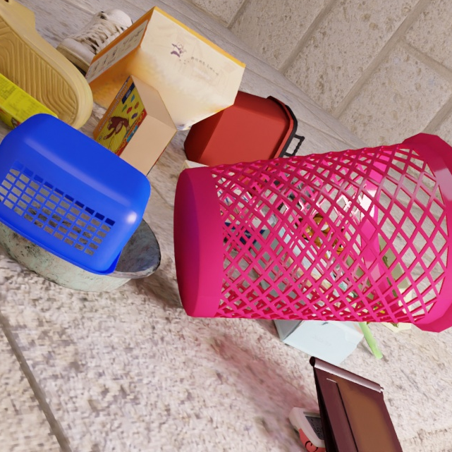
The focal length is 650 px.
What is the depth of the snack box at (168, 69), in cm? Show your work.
Opposite edges: (117, 36), (230, 106)
Actual size across the line of sight ≈ 17.8 cm
Size in the image = √((230 − 117)² + (106 − 36)²) = 133 px
Distance = focal length × actual size / size in the image = 650 × 17.8 / 133 = 87.0 cm
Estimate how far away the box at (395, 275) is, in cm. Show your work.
Opposite edges: (378, 236), (405, 329)
Actual size across the line of sight ≈ 14.4 cm
Size in the image = √((405 − 378)² + (329 − 236)²) = 97 px
Distance = focal length × actual size / size in the image = 650 × 14.4 / 97 = 96.5 cm
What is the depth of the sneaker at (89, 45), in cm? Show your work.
Opposite edges: (119, 9), (70, 61)
Actual size across the line of sight ≈ 11.5 cm
Size in the image = √((119 − 70)² + (61 − 9)²) = 71 px
Distance = focal length × actual size / size in the image = 650 × 11.5 / 71 = 105.3 cm
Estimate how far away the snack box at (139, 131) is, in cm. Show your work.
Opposite edges: (155, 90), (113, 153)
Actual size across the line of sight ≈ 8.8 cm
Size in the image = √((155 − 113)² + (153 − 90)²) = 76 px
Distance = focal length × actual size / size in the image = 650 × 8.8 / 76 = 75.3 cm
